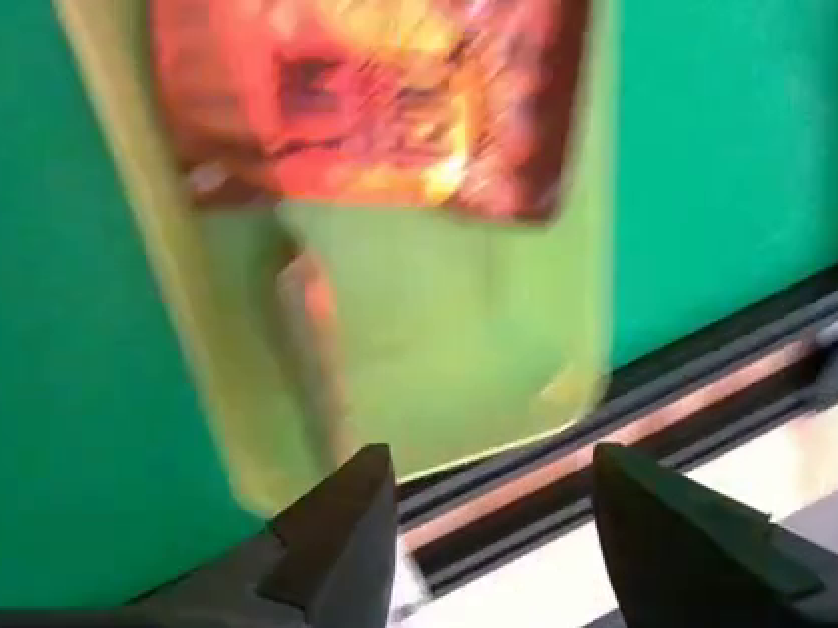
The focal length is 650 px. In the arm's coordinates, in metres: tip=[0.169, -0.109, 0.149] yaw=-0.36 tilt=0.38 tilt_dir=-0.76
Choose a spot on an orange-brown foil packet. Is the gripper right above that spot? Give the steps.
Orange-brown foil packet: at (346, 100)
Going straight down, the gripper lands at: (323, 223)
Offset right in the image ≈ 0.005 m
Offset up in the image ≈ 0.044 m
Image right, in the arm's axes = (cos(yaw), sin(yaw)) = (cos(-0.36), sin(-0.36)) = (0.936, -0.352)
Image up, in the arm's axes = (-sin(yaw), cos(yaw)) = (0.352, 0.936)
Move = offset right * image right + offset up * image up = 0.005 * (0.936, -0.352) + 0.044 * (0.352, 0.936) = (0.020, 0.039) m
New position = tip + move = (0.169, -0.109) + (0.020, 0.039) = (0.189, -0.070) m
Distance to move = sqrt(0.020^2 + 0.039^2) = 0.044 m
Lined up (within 0.02 m)? 0.044 >= 0.02, so no
